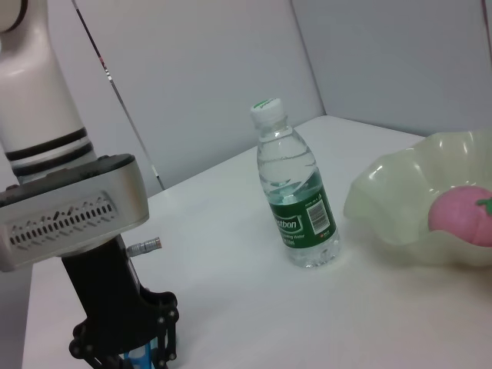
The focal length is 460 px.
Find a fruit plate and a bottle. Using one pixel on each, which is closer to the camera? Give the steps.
Fruit plate: pixel (392, 196), depth ≈ 51.8 cm
Bottle: pixel (290, 181), depth ≈ 45.3 cm
Comparison: 45.3 < 51.8
Answer: bottle
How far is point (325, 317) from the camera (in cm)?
42.2
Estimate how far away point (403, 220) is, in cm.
50.4
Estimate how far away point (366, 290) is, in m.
0.435
